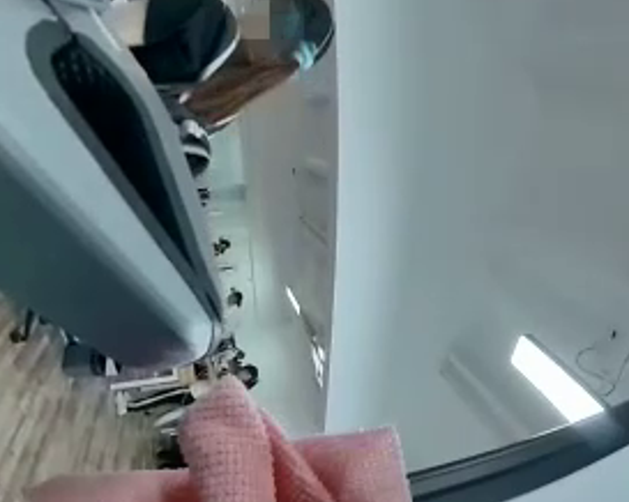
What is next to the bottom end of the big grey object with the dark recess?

Something pink and waffle-textured

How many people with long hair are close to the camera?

One person

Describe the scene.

A tilted, wide-angle view of a large bright indoor room with white surfaces, ceiling lights and a wood-look floor. Something pink with a waffle texture is at the bottom, beside a big grey and white object with a dark recess. A person with long brown hair is at the top, and other people and furniture are far off in the background.

Please tell me the depth of the spot at (249, 489) as seen from the camera.

0.08 m

how far apart the spot at (249, 489) and the spot at pixel (379, 213)

2.67 m

